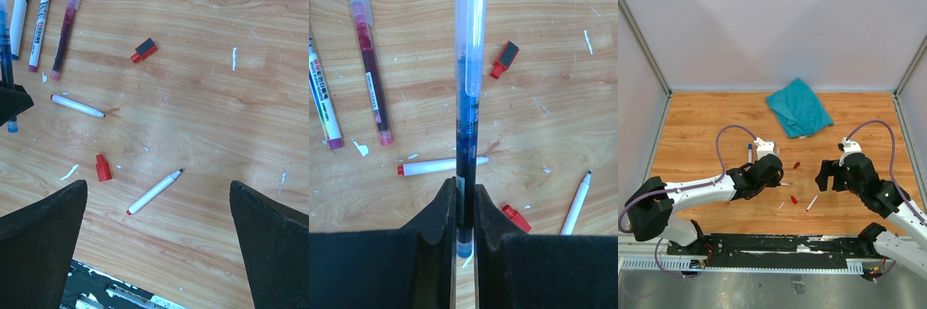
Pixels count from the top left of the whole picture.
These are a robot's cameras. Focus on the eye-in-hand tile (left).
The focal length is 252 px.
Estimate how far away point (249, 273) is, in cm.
11.7
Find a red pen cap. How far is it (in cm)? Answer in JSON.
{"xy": [103, 168], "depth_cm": 31.0}
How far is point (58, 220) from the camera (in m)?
0.109
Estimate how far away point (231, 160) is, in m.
0.282
